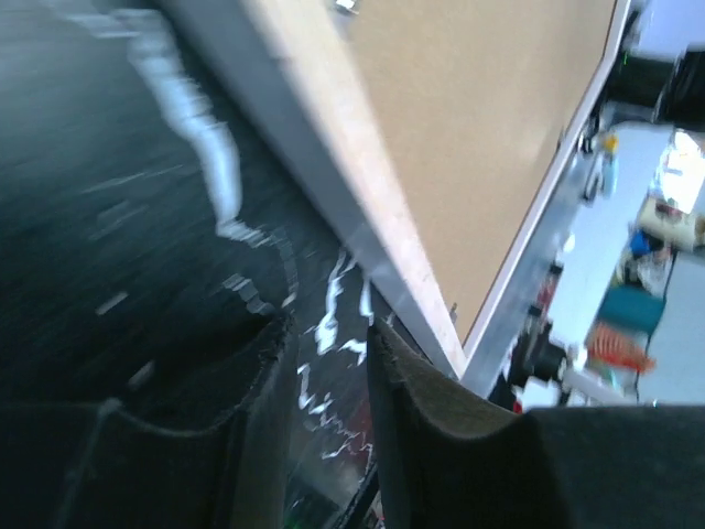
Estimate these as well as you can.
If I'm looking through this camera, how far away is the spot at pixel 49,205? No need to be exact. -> 75 millimeters
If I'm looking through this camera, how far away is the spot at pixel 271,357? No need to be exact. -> 104 millimeters
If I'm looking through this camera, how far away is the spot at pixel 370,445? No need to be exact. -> 304 millimeters
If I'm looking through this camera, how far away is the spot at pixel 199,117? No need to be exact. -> 94 millimeters
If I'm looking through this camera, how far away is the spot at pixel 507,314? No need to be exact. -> 678 millimeters
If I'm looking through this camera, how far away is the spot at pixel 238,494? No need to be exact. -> 62 millimeters
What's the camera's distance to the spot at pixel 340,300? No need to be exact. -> 184 millimeters
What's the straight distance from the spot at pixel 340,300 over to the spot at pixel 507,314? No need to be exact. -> 545 millimeters
